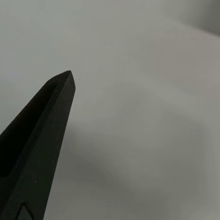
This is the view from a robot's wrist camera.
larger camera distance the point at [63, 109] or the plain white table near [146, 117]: The plain white table near [146, 117]
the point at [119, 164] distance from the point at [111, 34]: 130 mm
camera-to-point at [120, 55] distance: 293 mm
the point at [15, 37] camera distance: 355 mm
